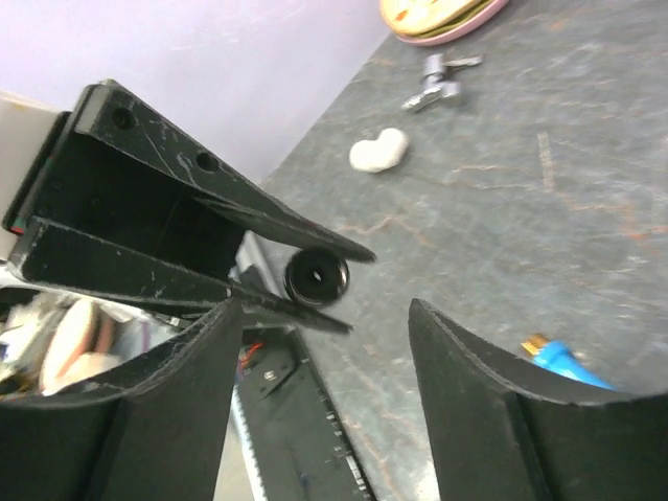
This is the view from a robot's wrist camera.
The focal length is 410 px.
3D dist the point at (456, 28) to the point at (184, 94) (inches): 15.9
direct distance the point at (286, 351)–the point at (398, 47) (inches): 18.0
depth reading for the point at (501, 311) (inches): 13.6
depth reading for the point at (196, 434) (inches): 3.8
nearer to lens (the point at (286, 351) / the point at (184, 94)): point at (286, 351)
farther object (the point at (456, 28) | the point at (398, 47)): point at (398, 47)
